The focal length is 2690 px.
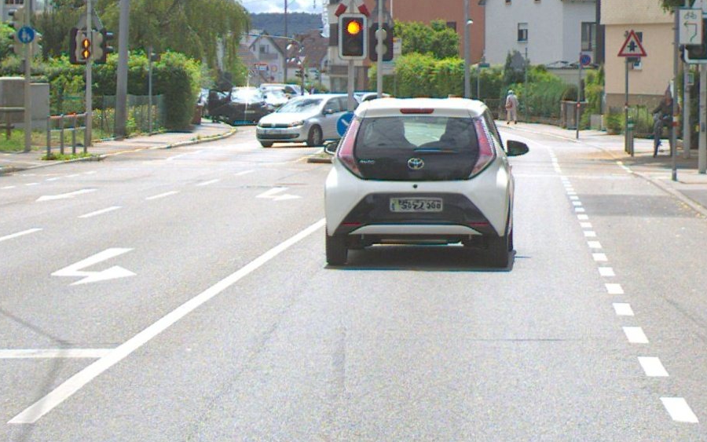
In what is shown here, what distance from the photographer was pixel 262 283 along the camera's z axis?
21.4 meters

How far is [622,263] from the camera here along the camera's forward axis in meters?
24.3

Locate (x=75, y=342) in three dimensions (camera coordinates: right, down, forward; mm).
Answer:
(-1681, 730, 16368)

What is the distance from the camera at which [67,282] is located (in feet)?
70.6

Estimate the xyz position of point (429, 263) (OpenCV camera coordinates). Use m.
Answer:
(0.67, 0.37, 23.90)

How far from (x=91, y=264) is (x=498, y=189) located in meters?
3.61

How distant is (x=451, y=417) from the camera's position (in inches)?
501

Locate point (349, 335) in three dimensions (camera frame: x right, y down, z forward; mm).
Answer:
(-25, 715, 16993)

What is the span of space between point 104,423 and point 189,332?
187 inches

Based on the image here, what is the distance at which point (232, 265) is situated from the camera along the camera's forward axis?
2342cm

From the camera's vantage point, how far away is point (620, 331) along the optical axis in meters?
17.5

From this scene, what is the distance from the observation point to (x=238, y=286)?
68.0 ft

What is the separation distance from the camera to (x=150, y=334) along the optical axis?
55.1ft

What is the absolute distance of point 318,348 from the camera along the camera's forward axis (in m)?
16.0
